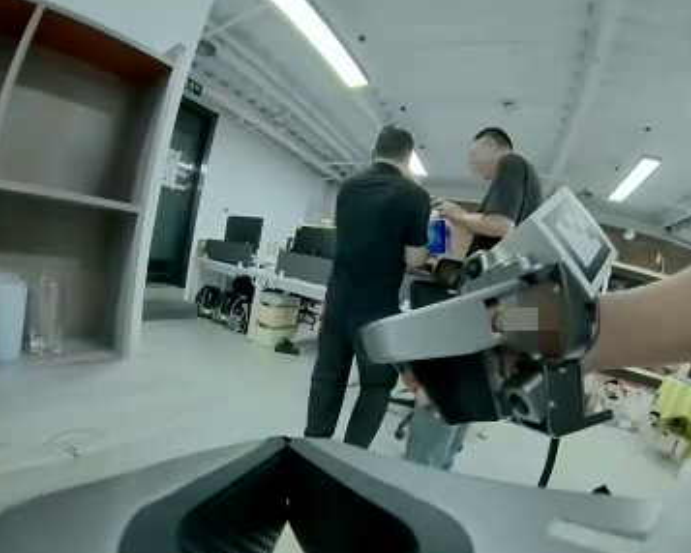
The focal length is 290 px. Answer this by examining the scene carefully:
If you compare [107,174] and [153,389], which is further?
[107,174]

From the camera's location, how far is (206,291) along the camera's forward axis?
3415 mm

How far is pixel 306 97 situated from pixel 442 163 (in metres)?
2.26

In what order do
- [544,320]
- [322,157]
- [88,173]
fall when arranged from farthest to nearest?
[322,157] → [88,173] → [544,320]

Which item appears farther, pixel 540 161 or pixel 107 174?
pixel 540 161

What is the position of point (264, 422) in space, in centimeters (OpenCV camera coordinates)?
(-45.0, 85.0, 152.0)

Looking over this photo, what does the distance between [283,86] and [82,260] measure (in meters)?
3.00

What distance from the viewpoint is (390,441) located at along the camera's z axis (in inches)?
64.62

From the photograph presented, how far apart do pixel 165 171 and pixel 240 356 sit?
92.65 inches

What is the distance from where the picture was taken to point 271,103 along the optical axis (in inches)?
132.26

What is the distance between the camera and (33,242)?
340mm

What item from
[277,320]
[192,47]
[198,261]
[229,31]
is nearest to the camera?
[192,47]

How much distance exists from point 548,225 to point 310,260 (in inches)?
98.57

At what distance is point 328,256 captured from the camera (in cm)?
262.5

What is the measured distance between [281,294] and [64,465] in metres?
2.85

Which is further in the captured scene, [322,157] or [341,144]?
[322,157]

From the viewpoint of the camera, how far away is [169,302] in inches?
118.29

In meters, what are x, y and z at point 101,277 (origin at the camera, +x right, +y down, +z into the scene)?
(-0.487, -0.005, 0.464)

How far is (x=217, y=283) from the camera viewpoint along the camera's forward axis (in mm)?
3596

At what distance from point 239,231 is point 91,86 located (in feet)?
9.60

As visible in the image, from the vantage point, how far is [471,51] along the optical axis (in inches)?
79.90

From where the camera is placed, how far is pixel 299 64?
2.53m

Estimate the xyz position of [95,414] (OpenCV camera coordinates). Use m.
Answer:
(-0.303, 0.172, 0.256)
